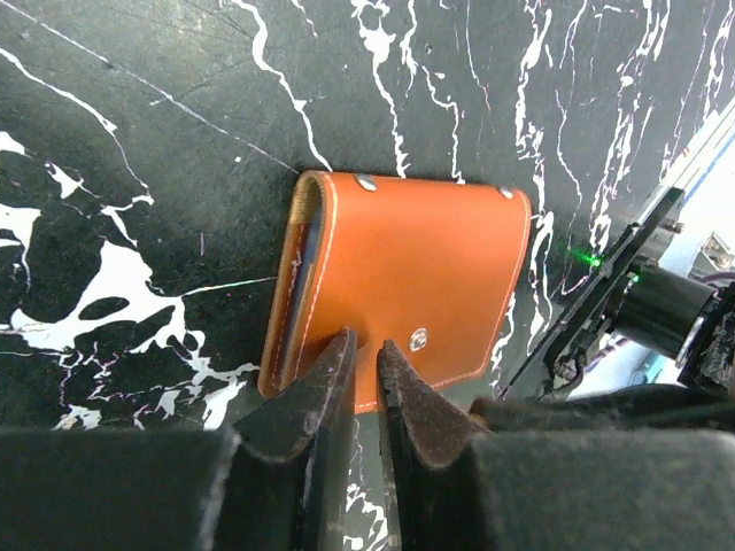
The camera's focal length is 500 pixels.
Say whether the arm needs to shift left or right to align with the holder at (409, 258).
right
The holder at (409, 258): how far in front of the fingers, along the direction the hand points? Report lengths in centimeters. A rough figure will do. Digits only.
2
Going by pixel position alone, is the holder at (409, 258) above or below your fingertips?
above
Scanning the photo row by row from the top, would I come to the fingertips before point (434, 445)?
yes
